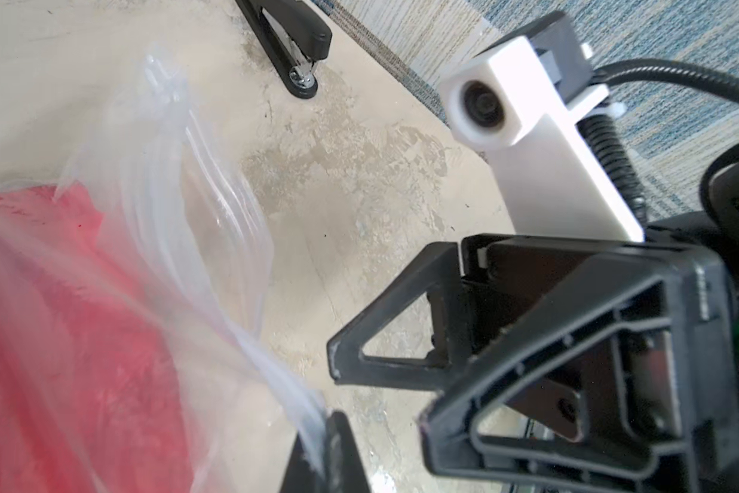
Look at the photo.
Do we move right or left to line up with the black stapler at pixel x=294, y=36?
The black stapler at pixel x=294, y=36? left.

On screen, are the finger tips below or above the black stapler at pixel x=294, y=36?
The finger tips appear below the black stapler at pixel x=294, y=36 in the image.

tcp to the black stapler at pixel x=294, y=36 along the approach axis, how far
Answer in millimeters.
About 385 millimeters, forward only.

